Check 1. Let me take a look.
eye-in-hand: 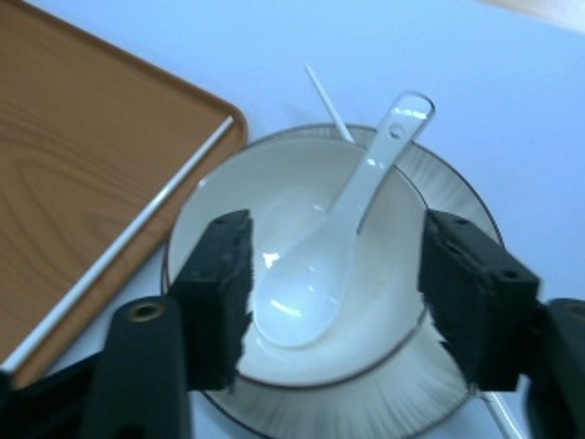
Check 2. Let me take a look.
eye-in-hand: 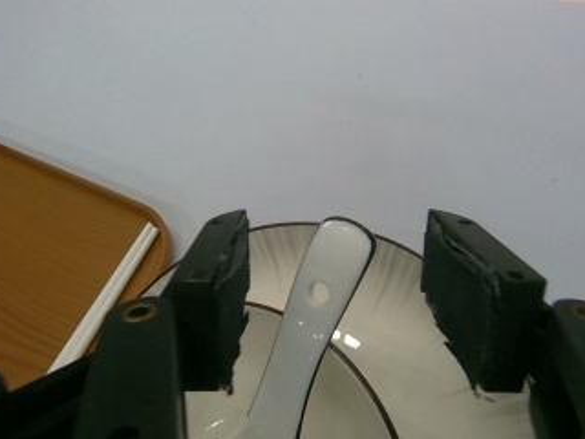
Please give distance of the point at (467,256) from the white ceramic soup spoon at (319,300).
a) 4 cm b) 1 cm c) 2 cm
a)
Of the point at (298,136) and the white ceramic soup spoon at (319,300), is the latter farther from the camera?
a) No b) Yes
a)
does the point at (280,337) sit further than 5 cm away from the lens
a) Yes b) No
a)
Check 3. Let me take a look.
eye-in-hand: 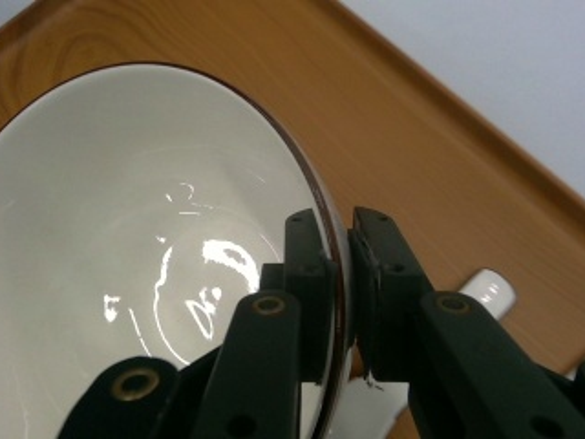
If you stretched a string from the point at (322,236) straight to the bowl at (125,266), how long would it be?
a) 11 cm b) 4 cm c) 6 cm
a)
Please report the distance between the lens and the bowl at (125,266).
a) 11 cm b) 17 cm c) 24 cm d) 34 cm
b)
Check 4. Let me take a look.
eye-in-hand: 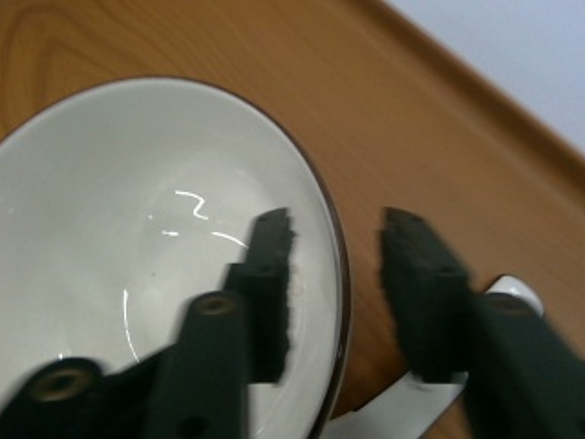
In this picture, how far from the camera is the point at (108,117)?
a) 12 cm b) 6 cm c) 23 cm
a)
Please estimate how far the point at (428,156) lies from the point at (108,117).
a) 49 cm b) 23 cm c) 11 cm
c)
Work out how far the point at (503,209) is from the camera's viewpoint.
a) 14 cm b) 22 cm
a)
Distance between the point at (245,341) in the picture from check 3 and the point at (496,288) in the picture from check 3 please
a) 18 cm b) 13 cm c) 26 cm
b)
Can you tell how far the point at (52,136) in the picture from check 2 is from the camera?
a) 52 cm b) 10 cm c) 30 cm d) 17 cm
c)
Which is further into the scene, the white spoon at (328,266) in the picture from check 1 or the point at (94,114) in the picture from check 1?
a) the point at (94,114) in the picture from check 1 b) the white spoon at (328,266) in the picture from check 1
a)
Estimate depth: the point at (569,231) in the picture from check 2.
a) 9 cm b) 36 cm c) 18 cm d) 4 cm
c)
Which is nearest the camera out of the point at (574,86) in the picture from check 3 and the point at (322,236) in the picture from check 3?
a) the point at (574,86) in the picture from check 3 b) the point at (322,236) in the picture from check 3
b)
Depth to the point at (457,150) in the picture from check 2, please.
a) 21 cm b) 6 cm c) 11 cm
a)
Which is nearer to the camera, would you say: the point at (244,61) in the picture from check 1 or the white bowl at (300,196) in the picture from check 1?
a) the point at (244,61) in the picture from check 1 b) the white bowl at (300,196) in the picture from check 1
b)
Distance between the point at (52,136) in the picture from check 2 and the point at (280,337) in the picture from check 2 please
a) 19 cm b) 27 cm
b)
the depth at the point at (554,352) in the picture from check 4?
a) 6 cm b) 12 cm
a)
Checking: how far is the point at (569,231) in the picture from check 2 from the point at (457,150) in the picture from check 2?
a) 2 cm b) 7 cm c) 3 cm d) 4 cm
b)
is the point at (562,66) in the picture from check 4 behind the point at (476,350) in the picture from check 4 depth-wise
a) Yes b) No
a)
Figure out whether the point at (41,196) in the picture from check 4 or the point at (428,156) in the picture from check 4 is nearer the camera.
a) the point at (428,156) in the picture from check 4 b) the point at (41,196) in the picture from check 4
b)
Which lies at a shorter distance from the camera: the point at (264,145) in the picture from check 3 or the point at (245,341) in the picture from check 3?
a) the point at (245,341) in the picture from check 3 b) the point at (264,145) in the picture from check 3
a)
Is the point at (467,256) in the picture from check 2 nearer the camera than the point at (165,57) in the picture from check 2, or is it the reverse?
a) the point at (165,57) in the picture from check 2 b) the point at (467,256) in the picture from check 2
b)
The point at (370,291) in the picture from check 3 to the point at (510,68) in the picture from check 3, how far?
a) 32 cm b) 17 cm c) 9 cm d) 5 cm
b)
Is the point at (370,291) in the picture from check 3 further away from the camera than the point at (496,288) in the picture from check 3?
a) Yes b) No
b)
